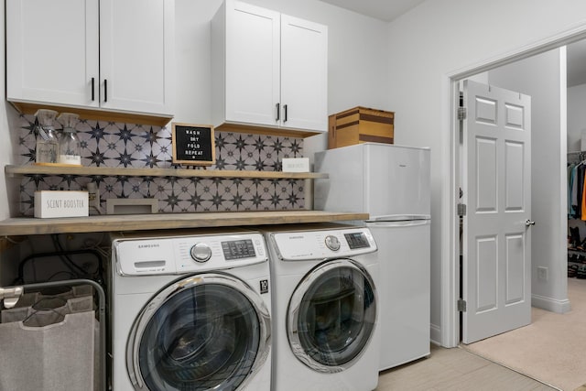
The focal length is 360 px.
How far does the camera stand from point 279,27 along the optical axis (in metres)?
2.42

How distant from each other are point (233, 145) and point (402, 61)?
175 cm

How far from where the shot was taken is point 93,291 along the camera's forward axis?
2002mm

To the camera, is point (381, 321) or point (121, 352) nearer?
point (121, 352)

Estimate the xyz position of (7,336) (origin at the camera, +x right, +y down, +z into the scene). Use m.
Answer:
(-1.05, 0.52, 1.32)

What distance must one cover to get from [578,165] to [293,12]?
459 cm

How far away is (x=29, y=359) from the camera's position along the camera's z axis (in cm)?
136

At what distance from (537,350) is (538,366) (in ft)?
1.00

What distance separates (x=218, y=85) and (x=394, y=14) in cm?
186

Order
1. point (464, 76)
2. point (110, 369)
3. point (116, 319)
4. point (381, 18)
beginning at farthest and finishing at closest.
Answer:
point (381, 18) → point (464, 76) → point (110, 369) → point (116, 319)

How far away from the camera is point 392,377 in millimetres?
2354

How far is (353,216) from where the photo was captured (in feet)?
7.42

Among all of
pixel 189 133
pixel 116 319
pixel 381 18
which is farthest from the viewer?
pixel 381 18

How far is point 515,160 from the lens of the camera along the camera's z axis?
319cm

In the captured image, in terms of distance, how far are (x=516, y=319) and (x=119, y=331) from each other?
3227 millimetres

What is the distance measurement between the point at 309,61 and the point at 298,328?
177cm

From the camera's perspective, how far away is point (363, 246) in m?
2.10

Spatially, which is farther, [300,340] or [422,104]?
[422,104]

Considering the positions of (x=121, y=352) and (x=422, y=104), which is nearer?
(x=121, y=352)

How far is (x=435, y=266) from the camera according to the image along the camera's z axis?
9.42ft

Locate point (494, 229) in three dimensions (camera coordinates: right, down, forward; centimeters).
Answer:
(171, 29, 303)

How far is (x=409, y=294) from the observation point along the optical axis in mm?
2480

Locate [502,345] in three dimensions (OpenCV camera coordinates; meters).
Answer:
(1.65, 1.18, 2.82)
